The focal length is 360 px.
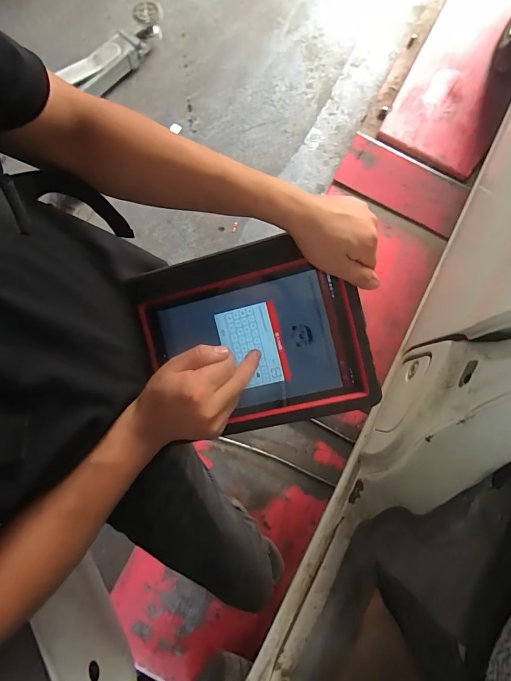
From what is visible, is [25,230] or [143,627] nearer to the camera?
[25,230]

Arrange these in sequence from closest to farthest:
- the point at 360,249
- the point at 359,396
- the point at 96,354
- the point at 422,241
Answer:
the point at 96,354 < the point at 360,249 < the point at 359,396 < the point at 422,241

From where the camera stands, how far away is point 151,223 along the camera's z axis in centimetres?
147.0

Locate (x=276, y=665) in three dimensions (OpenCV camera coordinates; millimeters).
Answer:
(40, 621, 695)

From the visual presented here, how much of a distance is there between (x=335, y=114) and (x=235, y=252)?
150.3cm

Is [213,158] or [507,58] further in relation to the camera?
[507,58]

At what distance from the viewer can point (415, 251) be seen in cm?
126.3

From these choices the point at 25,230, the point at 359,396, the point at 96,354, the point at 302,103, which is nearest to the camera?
the point at 25,230

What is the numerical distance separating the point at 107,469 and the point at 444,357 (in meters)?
0.49

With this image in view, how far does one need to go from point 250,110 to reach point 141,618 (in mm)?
1885

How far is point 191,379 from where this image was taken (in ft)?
1.11

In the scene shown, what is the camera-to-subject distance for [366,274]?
0.38 meters

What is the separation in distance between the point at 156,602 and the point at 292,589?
527 millimetres

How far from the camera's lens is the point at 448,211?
125.9cm

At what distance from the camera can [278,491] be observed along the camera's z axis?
1124mm

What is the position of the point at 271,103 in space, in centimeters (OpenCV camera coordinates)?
(6.7, -102.4, 157.3)

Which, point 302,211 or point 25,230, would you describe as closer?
point 25,230

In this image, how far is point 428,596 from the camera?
53.0 centimetres

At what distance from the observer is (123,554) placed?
1.16m

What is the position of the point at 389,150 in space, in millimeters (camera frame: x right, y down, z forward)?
(477, -677, 1298)

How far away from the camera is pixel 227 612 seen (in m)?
1.15

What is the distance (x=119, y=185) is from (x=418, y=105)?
140.4 cm

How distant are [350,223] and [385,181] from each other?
3.720ft
